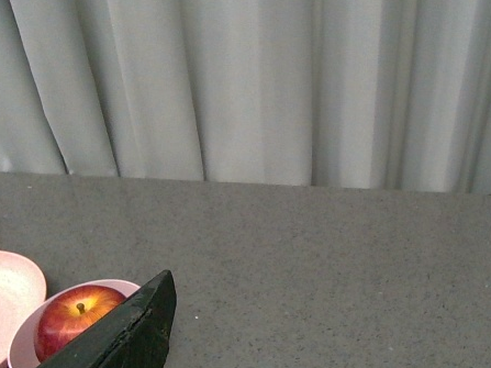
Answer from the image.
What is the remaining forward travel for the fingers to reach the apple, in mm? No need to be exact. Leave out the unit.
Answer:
196
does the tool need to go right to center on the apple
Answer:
No
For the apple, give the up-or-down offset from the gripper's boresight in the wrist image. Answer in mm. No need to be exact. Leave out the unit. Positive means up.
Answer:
-212
